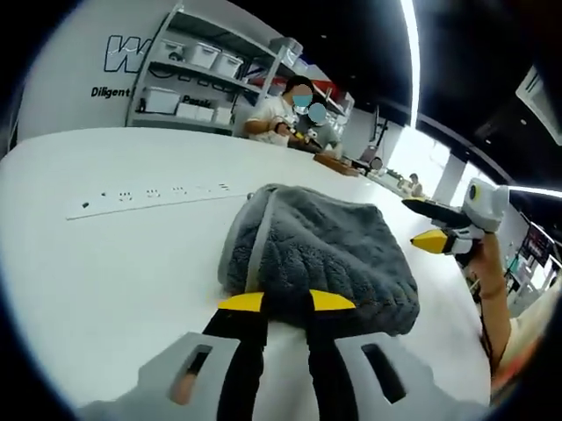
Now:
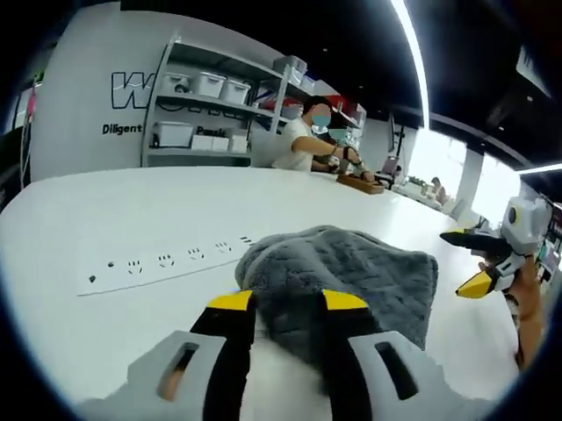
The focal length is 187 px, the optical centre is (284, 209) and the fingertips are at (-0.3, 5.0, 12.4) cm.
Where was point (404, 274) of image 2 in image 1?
[366, 226]
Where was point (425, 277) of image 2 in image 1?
[384, 226]
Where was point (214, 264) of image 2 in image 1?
[195, 199]
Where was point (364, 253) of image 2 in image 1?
[328, 211]
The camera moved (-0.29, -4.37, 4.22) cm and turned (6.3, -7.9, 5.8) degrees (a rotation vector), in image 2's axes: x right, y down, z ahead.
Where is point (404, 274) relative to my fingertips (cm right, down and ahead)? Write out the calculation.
Match in image 1: (366, 226)
Lens distortion: too large to triangulate
Depth ≈ 16.2 cm
Right of the camera ≈ 12.9 cm
Down from the camera ≈ 7.1 cm
From the fingertips = (right, down, depth) - fingertips = (12.9, 7.1, 16.2) - (-0.3, 5.0, 12.4) = (13.2, 2.1, 3.8) cm
Between the fingers? no
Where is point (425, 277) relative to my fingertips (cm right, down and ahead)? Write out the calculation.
Match in image 1: (384, 226)
Lens distortion: too large to triangulate
Depth ≈ 14.6 cm
Right of the camera ≈ 15.0 cm
Down from the camera ≈ 7.2 cm
From the fingertips = (right, down, depth) - fingertips = (15.0, 7.2, 14.6) - (-0.3, 5.0, 12.4) = (15.3, 2.2, 2.2) cm
Between the fingers? no
